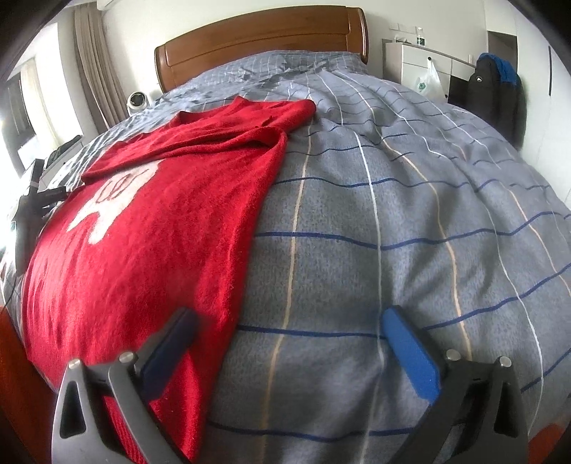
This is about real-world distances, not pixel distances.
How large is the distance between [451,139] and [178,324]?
32.0cm

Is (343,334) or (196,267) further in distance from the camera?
(196,267)

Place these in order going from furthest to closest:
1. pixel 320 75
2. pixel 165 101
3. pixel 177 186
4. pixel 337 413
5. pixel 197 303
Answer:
pixel 165 101 → pixel 320 75 → pixel 177 186 → pixel 197 303 → pixel 337 413

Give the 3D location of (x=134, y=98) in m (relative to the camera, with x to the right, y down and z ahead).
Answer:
(-1.503, -1.426, 1.350)

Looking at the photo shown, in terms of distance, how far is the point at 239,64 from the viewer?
3.364 ft

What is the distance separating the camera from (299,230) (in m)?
0.118

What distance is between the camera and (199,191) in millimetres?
146

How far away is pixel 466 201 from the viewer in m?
0.119

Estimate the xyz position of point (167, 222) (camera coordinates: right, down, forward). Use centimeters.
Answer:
(-8.1, -1.6, 12.8)

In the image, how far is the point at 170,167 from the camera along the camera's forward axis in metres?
0.184

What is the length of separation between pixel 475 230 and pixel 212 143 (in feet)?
0.815

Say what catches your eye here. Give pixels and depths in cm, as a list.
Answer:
- grey checked bedcover (393,200): 12.4 cm

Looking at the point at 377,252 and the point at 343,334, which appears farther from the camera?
the point at 377,252

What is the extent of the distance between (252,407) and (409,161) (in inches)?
7.83

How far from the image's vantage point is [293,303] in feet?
0.308

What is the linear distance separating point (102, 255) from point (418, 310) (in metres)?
0.204

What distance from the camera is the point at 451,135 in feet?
0.660

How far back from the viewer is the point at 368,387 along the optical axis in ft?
0.234
